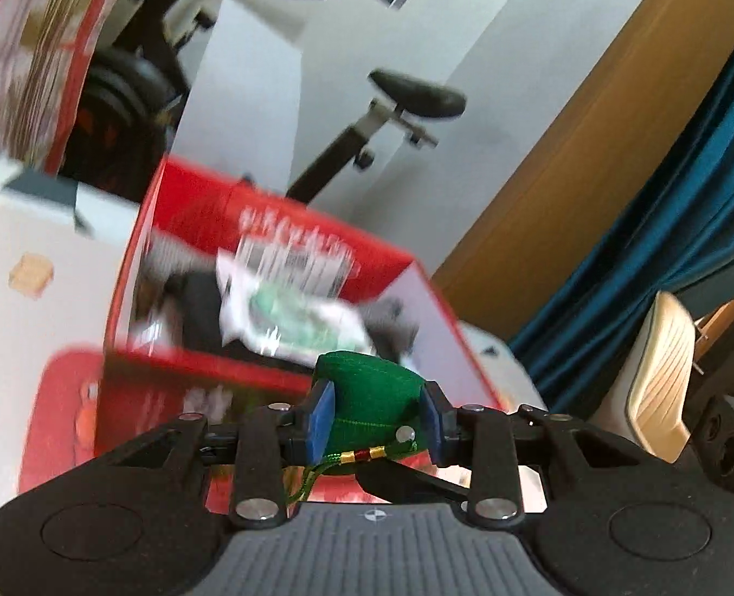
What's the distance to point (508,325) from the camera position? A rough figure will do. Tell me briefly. Looking through the camera, point (508,325) is about 1039 millimetres away.
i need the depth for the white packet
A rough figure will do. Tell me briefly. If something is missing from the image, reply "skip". The scene depth at the white packet is 342 millimetres.
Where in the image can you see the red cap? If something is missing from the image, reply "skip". skip
